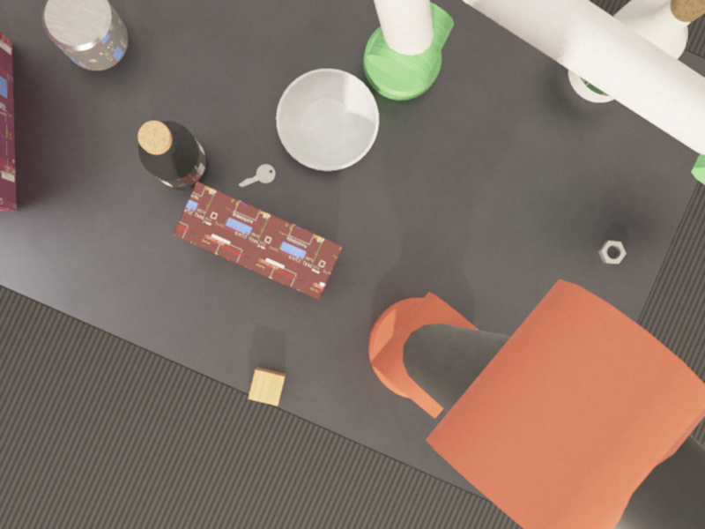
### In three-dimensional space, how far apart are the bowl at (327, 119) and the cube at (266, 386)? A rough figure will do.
0.3 m

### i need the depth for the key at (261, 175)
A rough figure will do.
1.2 m

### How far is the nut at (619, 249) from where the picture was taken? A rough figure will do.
1.2 m

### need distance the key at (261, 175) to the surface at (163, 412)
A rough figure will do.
0.8 m

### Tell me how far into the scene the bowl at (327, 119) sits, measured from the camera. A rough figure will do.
1.2 m

